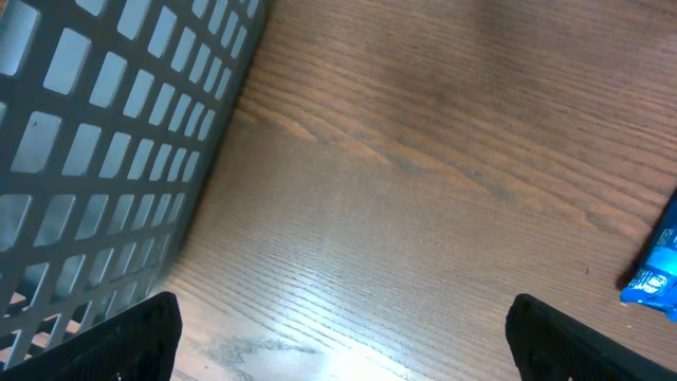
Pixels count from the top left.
How far would the fingers have to move in a straight line to touch the blue packet? Use millimeters. A rough figure will do. Leave out the unit. -> 299
